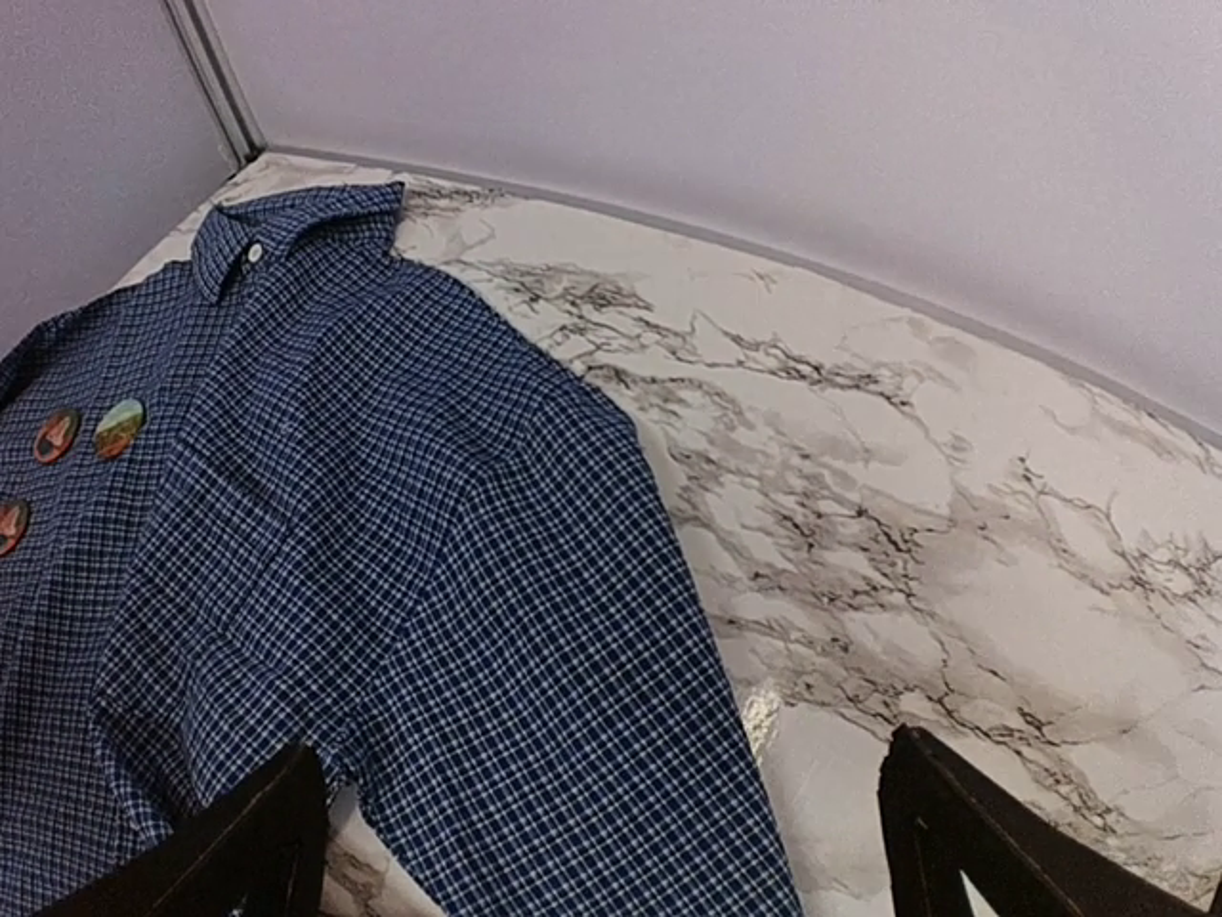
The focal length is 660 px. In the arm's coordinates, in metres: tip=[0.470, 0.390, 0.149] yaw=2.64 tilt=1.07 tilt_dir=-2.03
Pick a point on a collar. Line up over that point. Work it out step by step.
Collar: pixel (273, 220)
Going straight down, the gripper lands at: (636, 823)
Gap right in the image ≈ -0.212 m
Gap up in the image ≈ 0.325 m
Image right, in the arm's axes = (cos(yaw), sin(yaw)) = (cos(2.64), sin(2.64)) = (-0.877, 0.481)
Image up, in the arm's axes = (-sin(yaw), cos(yaw)) = (-0.481, -0.877)
Move = gap right × image right + gap up × image up = -0.212 × (-0.877, 0.481) + 0.325 × (-0.481, -0.877) = (0.030, -0.387) m
Goal = tip + move = (0.470, 0.390) + (0.030, -0.387) = (0.500, 0.003) m
Distance to move = √(0.030² + (-0.387)²) = 0.388 m
Lined up before the move (within 0.02 m)? 0.388 ≥ 0.02, so no
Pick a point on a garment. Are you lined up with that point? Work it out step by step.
Garment: pixel (375, 539)
Going straight down, the gripper lands at: (636, 823)
Gap right in the image ≈ -0.108 m
Gap up in the image ≈ 0.115 m
Image right, in the arm's axes = (cos(yaw), sin(yaw)) = (cos(2.64), sin(2.64)) = (-0.877, 0.481)
Image up, in the arm's axes = (-sin(yaw), cos(yaw)) = (-0.481, -0.877)
Move = gap right × image right + gap up × image up = -0.108 × (-0.877, 0.481) + 0.115 × (-0.481, -0.877) = (0.039, -0.153) m
Goal = tip + move = (0.470, 0.390) + (0.039, -0.153) = (0.509, 0.237) m
Distance to move = √(0.039² + (-0.153)²) = 0.158 m
Lined up (within 0.02 m)? 0.158 ≥ 0.02, so no
